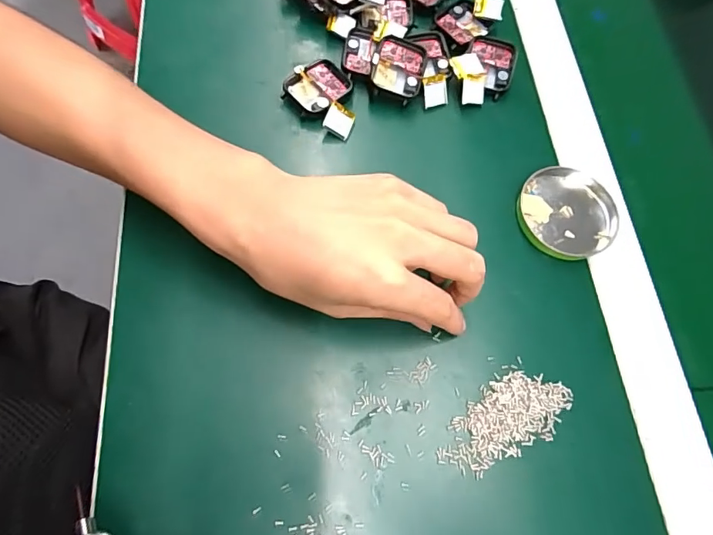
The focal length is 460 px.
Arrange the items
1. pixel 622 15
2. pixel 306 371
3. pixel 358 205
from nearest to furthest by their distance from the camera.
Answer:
pixel 358 205 → pixel 306 371 → pixel 622 15

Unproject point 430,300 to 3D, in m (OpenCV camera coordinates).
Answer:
(0.036, 0.016, 0.228)

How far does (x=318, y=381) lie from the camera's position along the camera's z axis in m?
0.26

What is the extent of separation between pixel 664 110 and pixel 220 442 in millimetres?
387

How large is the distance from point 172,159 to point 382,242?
0.376 ft

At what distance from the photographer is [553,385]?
27.2 centimetres

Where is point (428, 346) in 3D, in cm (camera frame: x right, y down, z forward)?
(4.3, 4.7, 27.4)

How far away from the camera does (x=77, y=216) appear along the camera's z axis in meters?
1.19

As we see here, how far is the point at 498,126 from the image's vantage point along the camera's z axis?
0.34 m

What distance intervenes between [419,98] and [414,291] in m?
0.18

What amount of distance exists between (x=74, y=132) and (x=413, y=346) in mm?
218

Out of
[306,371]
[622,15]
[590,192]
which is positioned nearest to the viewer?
[306,371]

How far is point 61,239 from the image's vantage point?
118.1 cm

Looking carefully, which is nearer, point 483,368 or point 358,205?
point 358,205

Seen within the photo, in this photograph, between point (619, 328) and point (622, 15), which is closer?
point (619, 328)

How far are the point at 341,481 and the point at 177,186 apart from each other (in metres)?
0.17

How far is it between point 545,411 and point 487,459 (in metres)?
0.04

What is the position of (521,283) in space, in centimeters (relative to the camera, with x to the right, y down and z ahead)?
(10.6, 1.0, 29.7)

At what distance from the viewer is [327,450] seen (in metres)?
0.25

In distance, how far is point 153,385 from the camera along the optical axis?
257mm

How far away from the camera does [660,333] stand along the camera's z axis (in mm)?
282

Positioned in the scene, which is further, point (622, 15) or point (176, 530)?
point (622, 15)

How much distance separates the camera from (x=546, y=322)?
28.8cm
